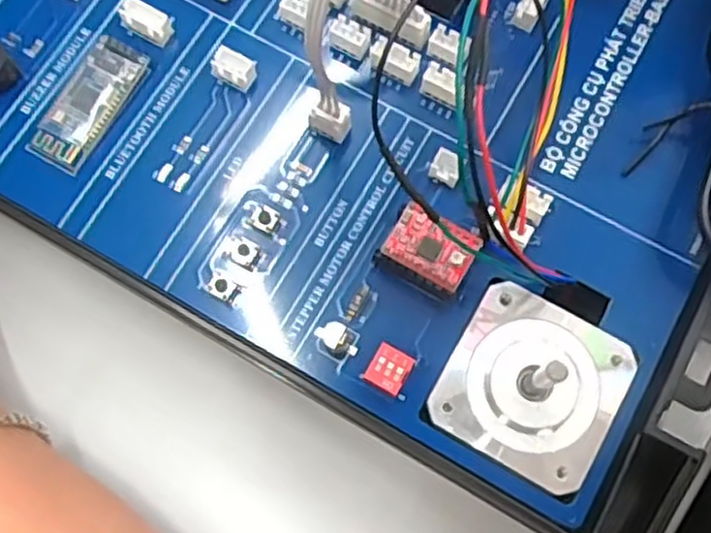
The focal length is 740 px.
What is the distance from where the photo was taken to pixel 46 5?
21.2cm

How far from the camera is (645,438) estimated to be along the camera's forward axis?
0.181 meters

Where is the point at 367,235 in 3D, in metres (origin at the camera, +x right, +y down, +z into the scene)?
(0.003, -0.008, 0.196)

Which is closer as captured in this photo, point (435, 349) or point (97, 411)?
point (435, 349)

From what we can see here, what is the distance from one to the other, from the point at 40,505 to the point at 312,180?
0.102 meters

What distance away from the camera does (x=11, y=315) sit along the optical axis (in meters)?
0.229

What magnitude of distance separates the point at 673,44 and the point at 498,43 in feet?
0.165

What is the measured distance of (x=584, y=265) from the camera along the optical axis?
0.641ft

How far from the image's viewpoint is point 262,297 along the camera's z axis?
191mm

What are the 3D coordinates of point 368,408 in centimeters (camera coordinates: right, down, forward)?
(0.3, 3.5, 18.4)

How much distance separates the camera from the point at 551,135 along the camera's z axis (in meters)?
0.205

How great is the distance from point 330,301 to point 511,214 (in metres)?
0.051

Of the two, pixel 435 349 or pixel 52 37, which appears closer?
pixel 435 349

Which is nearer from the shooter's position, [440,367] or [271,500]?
[440,367]

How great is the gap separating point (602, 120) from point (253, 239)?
0.101 metres

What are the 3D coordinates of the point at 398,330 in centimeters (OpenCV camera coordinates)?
(1.1, 1.7, 19.1)

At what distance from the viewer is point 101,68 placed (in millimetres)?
203

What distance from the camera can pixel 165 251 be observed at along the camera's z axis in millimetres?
195

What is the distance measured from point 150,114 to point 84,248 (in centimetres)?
4.1

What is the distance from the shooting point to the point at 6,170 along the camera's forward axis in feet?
0.653

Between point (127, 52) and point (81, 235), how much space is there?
52 millimetres
